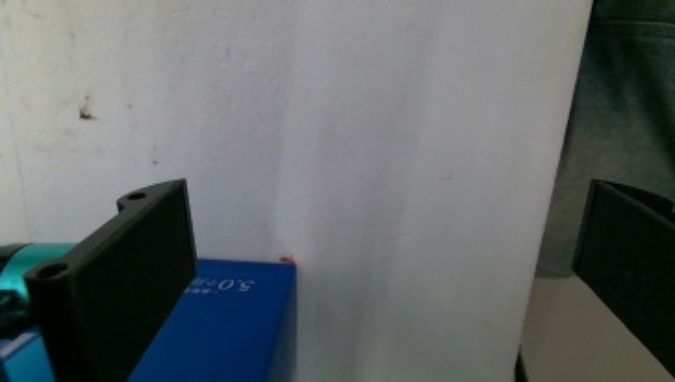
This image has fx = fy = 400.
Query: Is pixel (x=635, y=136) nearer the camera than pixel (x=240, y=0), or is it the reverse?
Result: pixel (x=240, y=0)
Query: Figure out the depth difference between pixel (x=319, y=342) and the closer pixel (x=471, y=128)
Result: 0.040 m
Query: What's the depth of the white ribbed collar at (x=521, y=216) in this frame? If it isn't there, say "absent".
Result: absent
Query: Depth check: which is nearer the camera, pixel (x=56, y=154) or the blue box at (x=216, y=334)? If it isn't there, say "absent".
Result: the blue box at (x=216, y=334)
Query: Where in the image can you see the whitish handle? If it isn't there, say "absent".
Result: absent
